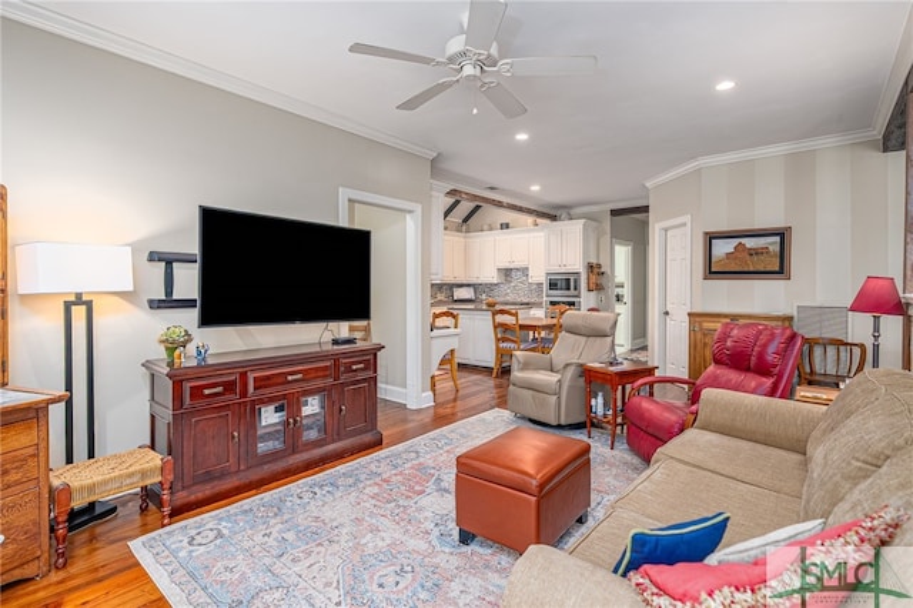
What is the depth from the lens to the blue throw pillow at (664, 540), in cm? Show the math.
Opposite edges: (612, 571), (729, 516)
Physical span across the line of sight ≈ 28.7 cm
Apparent span = sqrt((729 - 612)^2 + (571 - 516)^2) = 129 px
Focal length ≈ 450 px
Distance from the camera = focal length * physical span / apparent span = 450 * 28.7 / 129 = 100.1 cm
